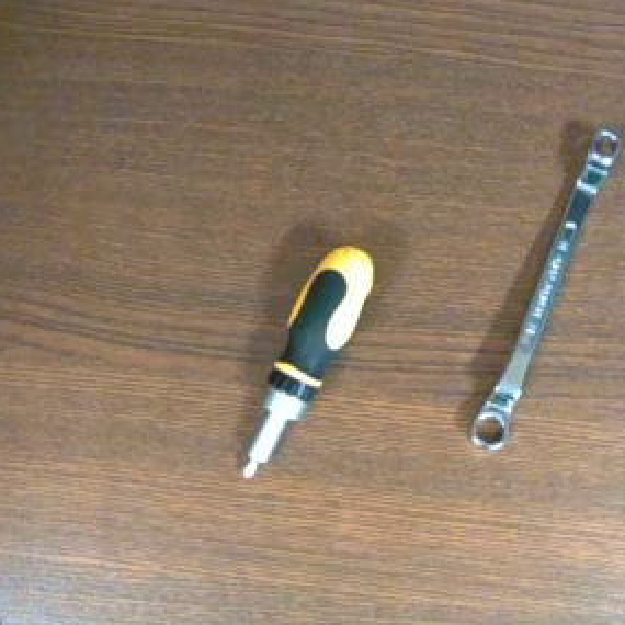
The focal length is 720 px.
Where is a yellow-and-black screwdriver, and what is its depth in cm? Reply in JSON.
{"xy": [334, 294], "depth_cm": 32.6}
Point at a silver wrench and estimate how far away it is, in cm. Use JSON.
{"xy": [490, 428], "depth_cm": 35.0}
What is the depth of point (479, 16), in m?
0.366
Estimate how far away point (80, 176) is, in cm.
36.5
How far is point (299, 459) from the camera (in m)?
0.352
